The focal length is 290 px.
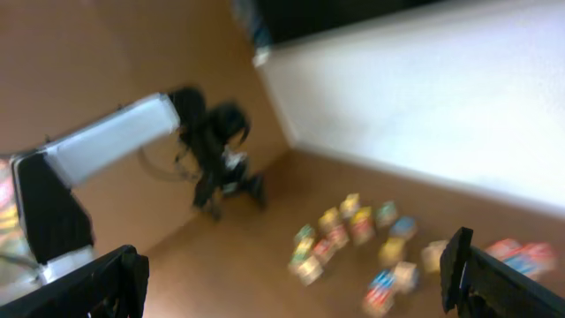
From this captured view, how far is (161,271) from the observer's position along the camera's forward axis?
817 mm

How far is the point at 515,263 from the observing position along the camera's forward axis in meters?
0.451

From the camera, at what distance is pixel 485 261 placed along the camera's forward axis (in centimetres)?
7.6

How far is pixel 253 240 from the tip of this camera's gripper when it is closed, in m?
0.716

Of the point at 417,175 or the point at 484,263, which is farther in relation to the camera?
the point at 417,175

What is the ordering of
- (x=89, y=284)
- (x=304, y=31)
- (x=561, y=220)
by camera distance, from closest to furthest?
(x=89, y=284) → (x=561, y=220) → (x=304, y=31)

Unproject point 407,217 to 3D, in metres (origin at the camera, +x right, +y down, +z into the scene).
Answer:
(0.289, 0.135, 0.648)

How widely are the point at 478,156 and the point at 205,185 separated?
557mm

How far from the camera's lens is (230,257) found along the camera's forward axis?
0.762 metres

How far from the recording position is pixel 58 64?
0.766 m

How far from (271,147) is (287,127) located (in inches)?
4.15

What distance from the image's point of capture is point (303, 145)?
1.163m

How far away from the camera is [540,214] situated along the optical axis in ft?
1.753

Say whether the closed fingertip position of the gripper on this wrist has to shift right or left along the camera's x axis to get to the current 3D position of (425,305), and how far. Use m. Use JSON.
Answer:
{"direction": "right", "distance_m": 0.245}

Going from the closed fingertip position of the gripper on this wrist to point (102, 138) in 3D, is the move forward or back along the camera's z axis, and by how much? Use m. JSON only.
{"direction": "forward", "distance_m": 0.288}

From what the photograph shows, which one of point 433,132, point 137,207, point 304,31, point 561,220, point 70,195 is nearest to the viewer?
point 70,195

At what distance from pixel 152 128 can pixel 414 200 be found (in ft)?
1.944

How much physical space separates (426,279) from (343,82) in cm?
51.0

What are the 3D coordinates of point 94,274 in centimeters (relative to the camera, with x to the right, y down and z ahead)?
(-4.6, 2.9, 7.0)

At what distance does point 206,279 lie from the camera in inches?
28.56

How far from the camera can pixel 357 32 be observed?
66.2 cm

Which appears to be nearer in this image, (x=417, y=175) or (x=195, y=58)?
(x=417, y=175)

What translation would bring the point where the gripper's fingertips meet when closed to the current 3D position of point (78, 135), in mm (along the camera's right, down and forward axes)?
(-262, -64, 274)

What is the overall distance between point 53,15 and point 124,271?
3.117ft

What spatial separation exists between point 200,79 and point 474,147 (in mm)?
806

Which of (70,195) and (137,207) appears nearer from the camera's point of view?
(70,195)

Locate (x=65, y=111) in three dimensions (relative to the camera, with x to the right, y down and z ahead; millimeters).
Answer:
(-600, -130, 794)
